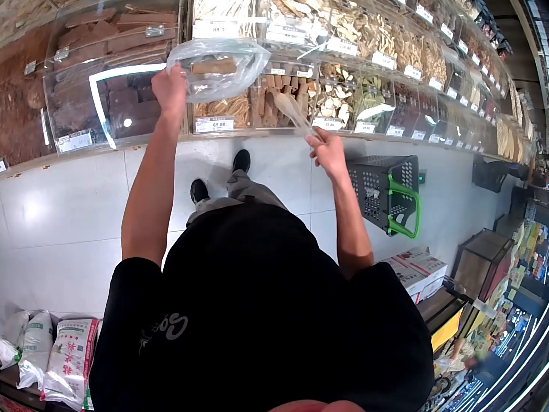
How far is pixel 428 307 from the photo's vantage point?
169.1cm

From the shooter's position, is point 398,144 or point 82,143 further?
point 398,144

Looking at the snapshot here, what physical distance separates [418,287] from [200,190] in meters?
1.933

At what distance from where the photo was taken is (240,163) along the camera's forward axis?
1.382 meters

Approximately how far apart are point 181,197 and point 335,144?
1098mm

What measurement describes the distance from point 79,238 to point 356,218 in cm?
152.4

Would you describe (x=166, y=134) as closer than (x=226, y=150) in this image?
Yes

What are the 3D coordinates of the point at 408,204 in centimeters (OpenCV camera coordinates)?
(94.2, -1.3, 142.6)

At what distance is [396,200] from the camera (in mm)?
1448

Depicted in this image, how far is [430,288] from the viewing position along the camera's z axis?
5.868 feet

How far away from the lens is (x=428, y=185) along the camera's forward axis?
2124 millimetres

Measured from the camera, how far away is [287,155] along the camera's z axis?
143.4 centimetres

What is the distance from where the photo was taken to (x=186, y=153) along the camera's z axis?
1.244 m

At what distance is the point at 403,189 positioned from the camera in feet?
3.211

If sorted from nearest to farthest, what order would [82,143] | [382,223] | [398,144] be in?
[82,143]
[382,223]
[398,144]

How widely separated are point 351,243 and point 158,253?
35.6cm

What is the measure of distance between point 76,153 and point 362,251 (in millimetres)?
1345

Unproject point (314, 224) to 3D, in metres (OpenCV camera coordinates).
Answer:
(0.294, 0.139, 1.703)

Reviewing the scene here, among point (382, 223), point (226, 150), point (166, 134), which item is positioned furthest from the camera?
point (226, 150)

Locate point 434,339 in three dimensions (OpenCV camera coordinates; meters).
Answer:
(1.599, 1.251, 1.564)

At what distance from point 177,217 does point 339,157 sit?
3.795 feet

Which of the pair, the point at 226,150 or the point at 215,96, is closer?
the point at 215,96

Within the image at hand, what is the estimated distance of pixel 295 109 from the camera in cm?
54.0
